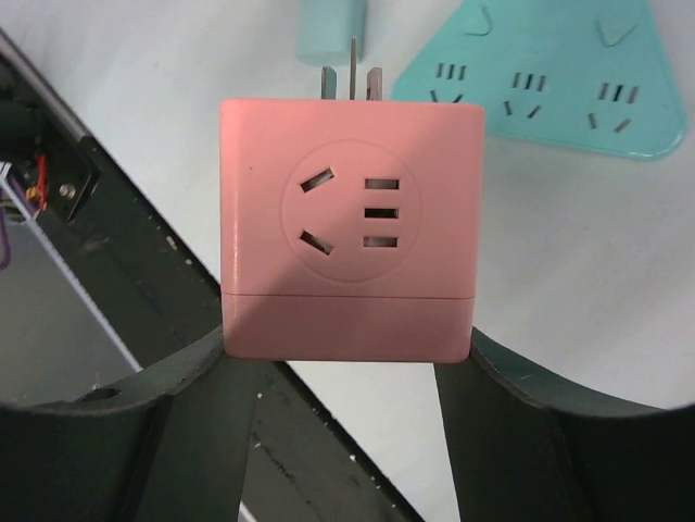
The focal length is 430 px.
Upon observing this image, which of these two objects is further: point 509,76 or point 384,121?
point 509,76

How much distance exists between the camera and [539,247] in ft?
0.84

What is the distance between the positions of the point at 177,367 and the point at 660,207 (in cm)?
25.3

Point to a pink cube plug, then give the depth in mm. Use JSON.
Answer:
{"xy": [352, 228], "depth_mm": 94}

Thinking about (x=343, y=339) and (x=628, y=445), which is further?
(x=343, y=339)

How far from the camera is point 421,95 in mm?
244

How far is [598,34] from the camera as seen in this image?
0.20 meters

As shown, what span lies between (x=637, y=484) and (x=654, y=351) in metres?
0.24

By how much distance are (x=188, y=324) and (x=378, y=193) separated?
0.32 metres

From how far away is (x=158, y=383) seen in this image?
80 millimetres

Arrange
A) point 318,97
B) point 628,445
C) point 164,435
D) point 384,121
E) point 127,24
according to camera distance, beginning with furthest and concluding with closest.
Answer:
point 127,24 > point 318,97 > point 384,121 > point 164,435 > point 628,445

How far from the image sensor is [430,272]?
9.5cm

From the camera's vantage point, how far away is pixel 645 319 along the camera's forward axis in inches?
9.31

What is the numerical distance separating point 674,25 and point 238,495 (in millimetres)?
291

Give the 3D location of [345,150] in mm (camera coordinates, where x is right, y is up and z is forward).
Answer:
(-1, 24, 91)

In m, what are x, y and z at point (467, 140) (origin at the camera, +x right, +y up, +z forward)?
(0.025, 0.027, 0.092)

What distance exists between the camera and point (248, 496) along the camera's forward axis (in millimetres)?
362

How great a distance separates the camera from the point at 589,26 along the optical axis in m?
0.20
